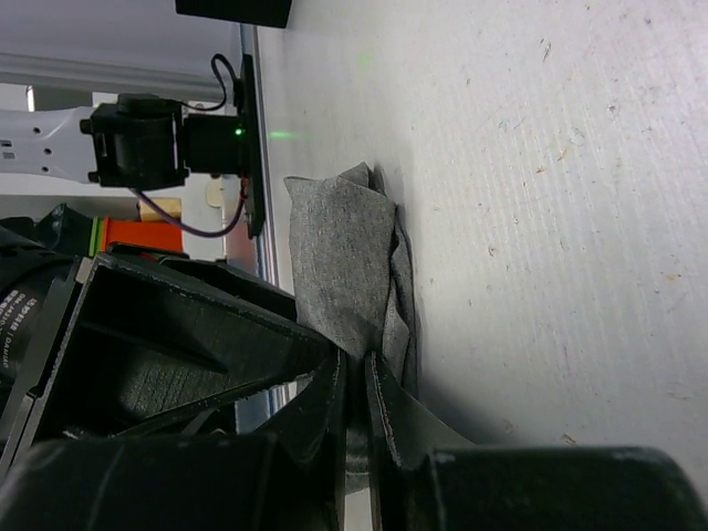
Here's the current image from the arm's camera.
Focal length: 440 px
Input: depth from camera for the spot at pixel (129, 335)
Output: around 14.8 centimetres
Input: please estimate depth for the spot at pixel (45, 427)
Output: around 14.5 centimetres
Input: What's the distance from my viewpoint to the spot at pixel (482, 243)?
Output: around 10.7 centimetres
